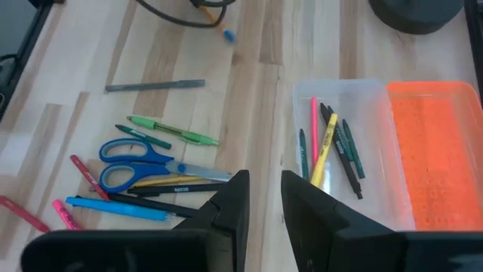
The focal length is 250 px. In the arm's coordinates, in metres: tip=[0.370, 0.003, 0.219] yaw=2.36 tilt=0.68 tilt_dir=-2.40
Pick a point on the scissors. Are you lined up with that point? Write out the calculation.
Scissors: at (152, 163)
Spot straight below the gripper: (243, 206)
Error right in the picture ≈ -0.126 m
Error up in the picture ≈ 0.056 m
Picture right, in the arm's axes = (cos(yaw), sin(yaw)) = (cos(2.36), sin(2.36)) = (-0.710, 0.704)
Picture up, in the arm's axes = (-sin(yaw), cos(yaw)) = (-0.704, -0.710)
Move = error right · picture right + error up · picture up = -0.126 · (-0.710, 0.704) + 0.056 · (-0.704, -0.710) = (0.050, -0.128) m
Goal = tip + move = (0.370, 0.003) + (0.050, -0.128) = (0.420, -0.125) m
Length of the move = √(0.050² + (-0.128)²) = 0.137 m
Lined up (within 0.02 m)? 0.137 ≥ 0.02, so no
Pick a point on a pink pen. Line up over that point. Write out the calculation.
Pink pen: at (66, 216)
Spot straight below the gripper: (243, 206)
Error right in the picture ≈ -0.228 m
Error up in the picture ≈ -0.015 m
Picture right, in the arm's axes = (cos(yaw), sin(yaw)) = (cos(2.36), sin(2.36)) = (-0.710, 0.704)
Picture up, in the arm's axes = (-sin(yaw), cos(yaw)) = (-0.704, -0.710)
Move = error right · picture right + error up · picture up = -0.228 · (-0.710, 0.704) + (-0.015) · (-0.704, -0.710) = (0.172, -0.150) m
Goal = tip + move = (0.370, 0.003) + (0.172, -0.150) = (0.542, -0.147) m
Length of the move = √(0.172² + (-0.150)²) = 0.228 m
Lined up before moving (within 0.02 m)? 0.228 ≥ 0.02, so no
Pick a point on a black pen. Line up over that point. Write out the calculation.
Black pen: at (344, 159)
Spot straight below the gripper: (243, 206)
Error right in the picture ≈ 0.141 m
Error up in the picture ≈ 0.062 m
Picture right, in the arm's axes = (cos(yaw), sin(yaw)) = (cos(2.36), sin(2.36)) = (-0.710, 0.704)
Picture up, in the arm's axes = (-sin(yaw), cos(yaw)) = (-0.704, -0.710)
Move = error right · picture right + error up · picture up = 0.141 · (-0.710, 0.704) + 0.062 · (-0.704, -0.710) = (-0.144, 0.055) m
Goal = tip + move = (0.370, 0.003) + (-0.144, 0.055) = (0.226, 0.058) m
Length of the move = √((-0.144)² + 0.055²) = 0.154 m
Lined up before moving (within 0.02 m)? 0.154 ≥ 0.02, so no
